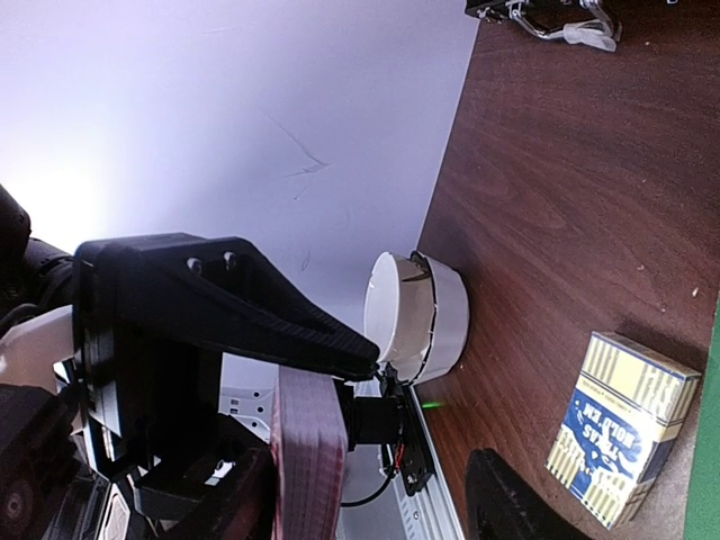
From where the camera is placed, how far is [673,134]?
0.152m

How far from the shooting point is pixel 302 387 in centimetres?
9.5

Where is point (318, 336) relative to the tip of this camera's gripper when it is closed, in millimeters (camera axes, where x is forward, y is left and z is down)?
(17, 15, -34)

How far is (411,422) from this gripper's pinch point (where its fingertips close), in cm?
37.0

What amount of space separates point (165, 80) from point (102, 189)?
0.638 ft

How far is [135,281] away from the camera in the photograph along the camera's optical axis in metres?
0.097

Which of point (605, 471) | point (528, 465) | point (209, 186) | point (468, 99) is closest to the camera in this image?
point (605, 471)

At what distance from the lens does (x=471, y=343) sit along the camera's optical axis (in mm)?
350

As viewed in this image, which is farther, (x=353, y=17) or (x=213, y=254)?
(x=353, y=17)

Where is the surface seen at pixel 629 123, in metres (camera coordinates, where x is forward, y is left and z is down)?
(0.184, -0.162, -0.088)

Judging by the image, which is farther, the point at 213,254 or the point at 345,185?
the point at 345,185

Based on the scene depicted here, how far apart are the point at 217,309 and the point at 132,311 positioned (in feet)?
0.092

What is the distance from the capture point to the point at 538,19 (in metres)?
0.254

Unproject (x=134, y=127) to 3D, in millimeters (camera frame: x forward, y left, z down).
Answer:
(445, 325, -197)

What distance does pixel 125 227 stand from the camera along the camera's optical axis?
1.677 ft

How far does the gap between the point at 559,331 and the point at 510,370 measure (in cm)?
6.5

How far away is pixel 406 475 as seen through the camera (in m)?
0.413

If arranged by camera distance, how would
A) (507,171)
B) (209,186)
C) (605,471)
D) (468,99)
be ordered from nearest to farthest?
(605,471) < (507,171) < (468,99) < (209,186)

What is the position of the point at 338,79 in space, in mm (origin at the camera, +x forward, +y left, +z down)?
(455, 36, -244)

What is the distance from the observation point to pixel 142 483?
0.111 meters

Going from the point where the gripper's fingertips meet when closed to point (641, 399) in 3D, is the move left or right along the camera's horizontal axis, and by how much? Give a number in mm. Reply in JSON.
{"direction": "right", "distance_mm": 130}

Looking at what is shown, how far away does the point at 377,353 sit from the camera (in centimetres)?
11.5

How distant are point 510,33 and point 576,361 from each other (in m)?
0.318

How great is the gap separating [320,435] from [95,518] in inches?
178.01

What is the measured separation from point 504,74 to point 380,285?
25.7cm

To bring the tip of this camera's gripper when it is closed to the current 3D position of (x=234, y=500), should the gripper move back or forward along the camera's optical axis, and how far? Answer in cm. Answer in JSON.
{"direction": "back", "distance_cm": 2.6}

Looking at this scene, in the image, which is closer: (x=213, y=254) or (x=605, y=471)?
(x=213, y=254)
